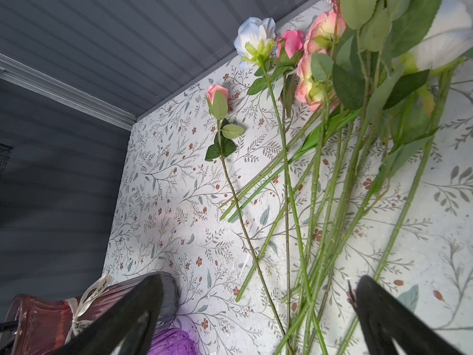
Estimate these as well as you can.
Horizontal move in the image needed to bring the pink rose located at (215,88) to the pink vase located at (43,317): left.
For the pink vase located at (43,317) versus the pink rose located at (215,88) in the camera frame, the vertical direction is down.
